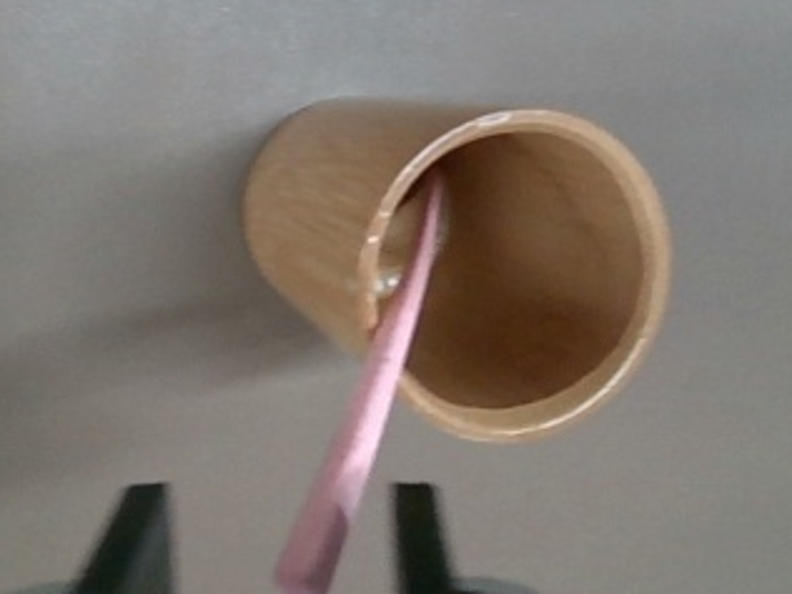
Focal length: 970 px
Operator: If this shot were displayed mirrored, like a selfie preview, is the pink chopstick at (x=307, y=565) on the right or left of the orange-brown cup at (x=547, y=291)?
Robot: right
Operator: Assuming they are the same real size, which would fill more of this camera's frame, the orange-brown cup at (x=547, y=291) or the pink chopstick at (x=307, y=565)?
Robot: the pink chopstick
Operator: Packing a shelf left to right in the order shown in the photo, does the orange-brown cup at (x=547, y=291) go in before or after the pink chopstick at (x=307, y=565)?
Robot: after
Operator: If the pink chopstick at (x=307, y=565) and the orange-brown cup at (x=547, y=291) were towed in a line straight toward the camera, would the orange-brown cup at (x=547, y=291) be in front?
Robot: no
